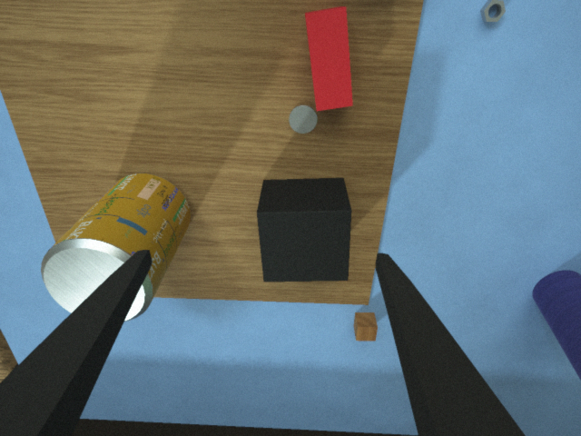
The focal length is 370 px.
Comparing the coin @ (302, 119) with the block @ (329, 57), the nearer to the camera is the block.
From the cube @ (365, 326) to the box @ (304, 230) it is 6.5 inches.
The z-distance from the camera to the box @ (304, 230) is 11.0 inches.
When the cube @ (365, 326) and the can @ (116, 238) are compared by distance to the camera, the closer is the can.
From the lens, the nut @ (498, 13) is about 10.0 inches away.
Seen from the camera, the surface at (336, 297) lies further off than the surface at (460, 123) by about 3.7 inches.
